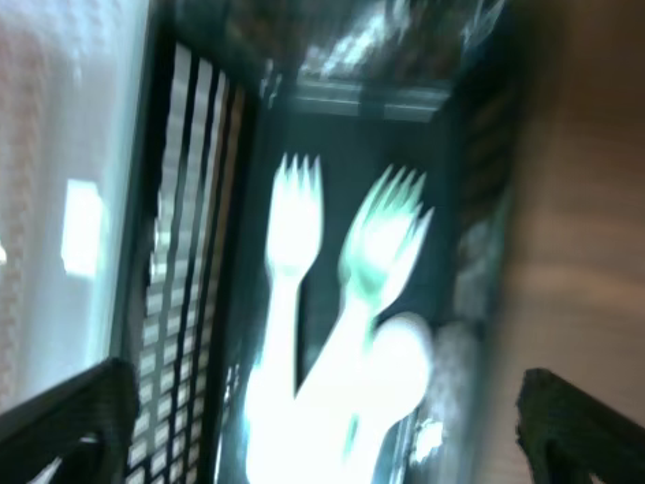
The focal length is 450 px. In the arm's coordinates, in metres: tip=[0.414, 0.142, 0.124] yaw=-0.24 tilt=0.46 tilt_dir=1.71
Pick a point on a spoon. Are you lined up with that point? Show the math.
Spoon: at (390, 361)
Where the gripper would land: (373, 305)
Gap right in the picture: about 0.009 m
Gap up in the picture: about -0.027 m
Picture right, in the arm's axes = (cos(yaw), sin(yaw)) = (cos(-0.24), sin(-0.24)) = (0.971, -0.238)
Picture up, in the arm's axes = (-sin(yaw), cos(yaw)) = (0.238, 0.971)
Move = gap right * picture right + gap up * picture up = 0.009 * (0.971, -0.238) + (-0.027) * (0.238, 0.971) = (0.002, -0.028) m
Goal = tip + move = (0.414, 0.142) + (0.002, -0.028) = (0.416, 0.114) m
Length of the move = sqrt(0.002^2 + (-0.028)^2) = 0.028 m
Lined up (within 0.02 m)? 0.028 >= 0.02, so no
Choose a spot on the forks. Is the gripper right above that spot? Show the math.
Forks: at (290, 226)
Where the gripper would land: (373, 305)
Gap right in the picture: about -0.043 m
Gap up in the picture: about 0.040 m
Picture right, in the arm's axes = (cos(yaw), sin(yaw)) = (cos(-0.24), sin(-0.24)) = (0.971, -0.238)
Picture up, in the arm's axes = (-sin(yaw), cos(yaw)) = (0.238, 0.971)
Move = gap right * picture right + gap up * picture up = -0.043 * (0.971, -0.238) + 0.040 * (0.238, 0.971) = (-0.032, 0.049) m
Goal = tip + move = (0.414, 0.142) + (-0.032, 0.049) = (0.382, 0.191) m
Length of the move = sqrt((-0.032)^2 + 0.049^2) = 0.059 m
Lined up (within 0.02 m)? 0.059 >= 0.02, so no
